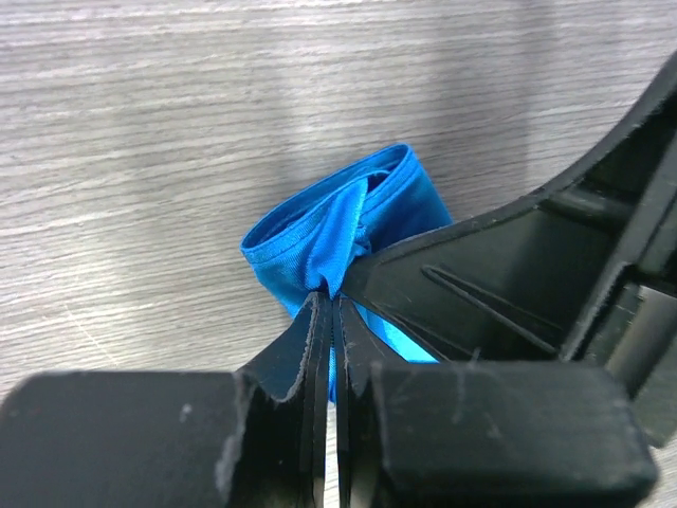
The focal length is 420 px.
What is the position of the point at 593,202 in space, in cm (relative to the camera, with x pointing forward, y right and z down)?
(10.4, 6.4, -1.4)

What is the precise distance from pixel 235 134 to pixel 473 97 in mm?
102

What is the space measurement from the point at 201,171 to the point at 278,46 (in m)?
0.057

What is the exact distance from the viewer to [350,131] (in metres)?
0.170

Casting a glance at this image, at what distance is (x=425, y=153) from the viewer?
0.178m

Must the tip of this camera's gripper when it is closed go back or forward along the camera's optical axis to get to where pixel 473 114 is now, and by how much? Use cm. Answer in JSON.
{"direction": "forward", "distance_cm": 3.1}

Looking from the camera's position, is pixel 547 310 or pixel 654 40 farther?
pixel 654 40

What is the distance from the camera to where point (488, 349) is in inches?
5.15

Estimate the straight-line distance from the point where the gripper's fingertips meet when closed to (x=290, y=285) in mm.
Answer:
21

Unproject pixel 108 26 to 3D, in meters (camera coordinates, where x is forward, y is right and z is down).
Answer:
(0.144, -0.081, -0.081)

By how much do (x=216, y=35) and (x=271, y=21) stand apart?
0.070 ft

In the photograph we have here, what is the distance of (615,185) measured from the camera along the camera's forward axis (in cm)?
10.3

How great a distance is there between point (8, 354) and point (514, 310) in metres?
0.181

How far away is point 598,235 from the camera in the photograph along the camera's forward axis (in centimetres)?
10.8

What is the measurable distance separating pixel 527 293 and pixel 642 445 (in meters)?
0.098

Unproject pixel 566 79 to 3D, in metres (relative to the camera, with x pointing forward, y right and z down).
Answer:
(0.188, 0.104, -0.080)

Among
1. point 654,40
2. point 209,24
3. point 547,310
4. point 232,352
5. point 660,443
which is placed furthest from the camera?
point 654,40

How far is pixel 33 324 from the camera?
6.09 inches

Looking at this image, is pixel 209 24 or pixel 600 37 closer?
pixel 209 24

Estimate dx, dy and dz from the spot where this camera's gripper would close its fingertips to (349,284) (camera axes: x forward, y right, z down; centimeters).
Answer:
(1.0, 0.7, -0.8)

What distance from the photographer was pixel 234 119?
0.159 meters

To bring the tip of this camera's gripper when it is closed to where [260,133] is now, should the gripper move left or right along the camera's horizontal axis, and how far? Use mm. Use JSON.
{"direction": "left", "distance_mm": 27}

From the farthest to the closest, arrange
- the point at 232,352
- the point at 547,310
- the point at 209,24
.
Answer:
the point at 232,352
the point at 209,24
the point at 547,310

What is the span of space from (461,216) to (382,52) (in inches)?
3.04

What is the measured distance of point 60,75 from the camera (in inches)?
5.65

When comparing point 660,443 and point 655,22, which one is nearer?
point 660,443

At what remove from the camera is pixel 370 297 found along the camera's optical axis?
15.5 cm
